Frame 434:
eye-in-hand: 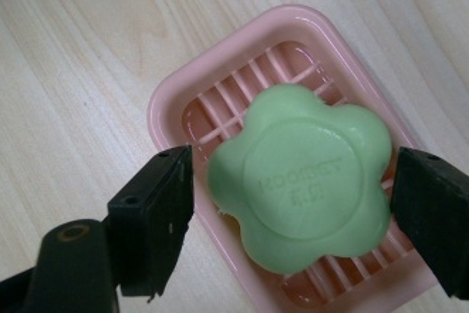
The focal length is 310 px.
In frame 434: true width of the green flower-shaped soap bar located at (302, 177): 56 millimetres.
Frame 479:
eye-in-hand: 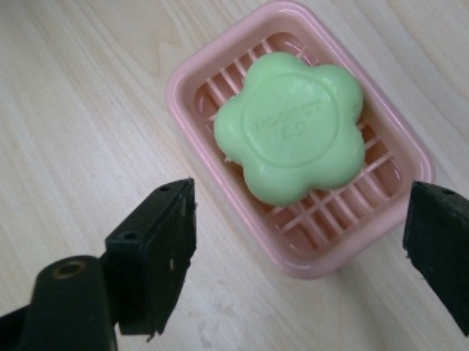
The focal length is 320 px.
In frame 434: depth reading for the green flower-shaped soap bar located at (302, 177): 98 millimetres.
